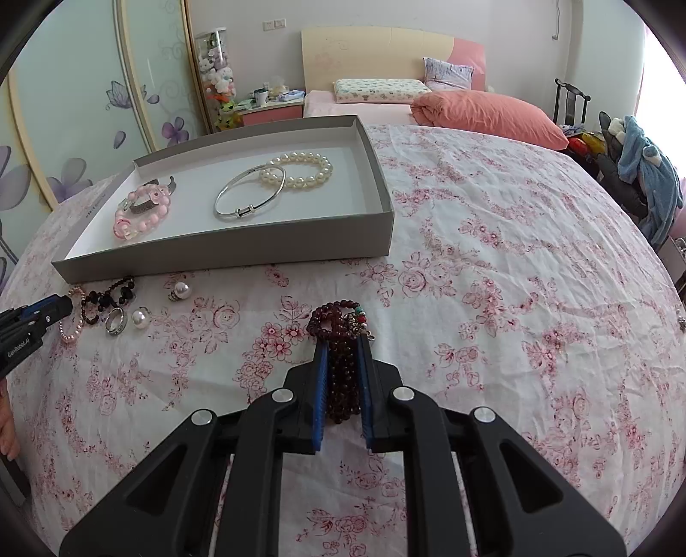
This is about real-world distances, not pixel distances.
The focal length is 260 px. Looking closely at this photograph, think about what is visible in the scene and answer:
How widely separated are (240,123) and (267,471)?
7.080 feet

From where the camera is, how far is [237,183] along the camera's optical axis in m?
0.238

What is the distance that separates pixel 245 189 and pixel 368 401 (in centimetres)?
22.0

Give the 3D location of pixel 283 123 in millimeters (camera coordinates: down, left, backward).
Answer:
(-186, 71, -273)

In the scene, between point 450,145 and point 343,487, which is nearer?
point 343,487

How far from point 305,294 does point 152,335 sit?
10.5 centimetres

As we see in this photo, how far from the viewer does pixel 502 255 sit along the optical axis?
16.6 cm

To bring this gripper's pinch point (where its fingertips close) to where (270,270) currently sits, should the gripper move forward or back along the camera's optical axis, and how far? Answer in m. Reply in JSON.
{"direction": "forward", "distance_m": 0.035}

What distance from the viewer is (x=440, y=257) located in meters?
0.166

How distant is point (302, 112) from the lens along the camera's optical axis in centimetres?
156.9

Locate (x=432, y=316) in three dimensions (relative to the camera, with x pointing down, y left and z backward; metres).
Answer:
(0.021, -0.050, -0.139)

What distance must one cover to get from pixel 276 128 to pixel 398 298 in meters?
0.257

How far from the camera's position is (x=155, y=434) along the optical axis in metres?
0.095

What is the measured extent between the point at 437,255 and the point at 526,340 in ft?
0.264

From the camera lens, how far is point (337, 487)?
3.41 inches

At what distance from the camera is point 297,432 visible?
6.2 centimetres

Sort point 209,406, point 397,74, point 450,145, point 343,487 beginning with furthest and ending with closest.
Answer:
point 397,74 > point 450,145 > point 209,406 > point 343,487

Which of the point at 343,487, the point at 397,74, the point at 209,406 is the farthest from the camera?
the point at 397,74

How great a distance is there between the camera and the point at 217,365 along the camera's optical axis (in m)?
0.124

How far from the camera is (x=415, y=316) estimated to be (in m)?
0.139

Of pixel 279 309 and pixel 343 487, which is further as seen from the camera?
pixel 279 309

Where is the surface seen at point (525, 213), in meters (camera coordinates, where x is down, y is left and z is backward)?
(-0.061, -0.173, -0.200)

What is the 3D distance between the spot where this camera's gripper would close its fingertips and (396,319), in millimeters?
33

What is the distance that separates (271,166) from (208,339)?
0.600ft

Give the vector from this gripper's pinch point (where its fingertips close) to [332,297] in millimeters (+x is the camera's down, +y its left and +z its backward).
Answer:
(-26, 7, -21)

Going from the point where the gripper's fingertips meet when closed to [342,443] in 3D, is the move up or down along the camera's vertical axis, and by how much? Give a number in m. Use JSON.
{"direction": "down", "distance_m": 0.036}

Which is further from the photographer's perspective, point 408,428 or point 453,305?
point 453,305
